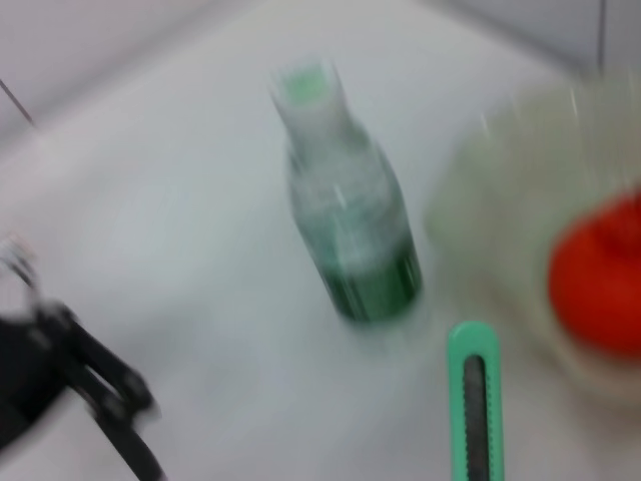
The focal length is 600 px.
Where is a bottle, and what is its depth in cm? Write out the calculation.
Position in the image: (352, 231)
Edges: (292, 212), (394, 176)
Size in pixels = √((394 − 292)² + (212 − 176)²) = 108 px
Actual size ≈ 5.6 cm
Distance from the camera = focal length × actual size / size in pixels = 600 × 5.6 / 108 = 31.1 cm
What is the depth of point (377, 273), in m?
0.332
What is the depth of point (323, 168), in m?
0.293
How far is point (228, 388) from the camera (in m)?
0.394
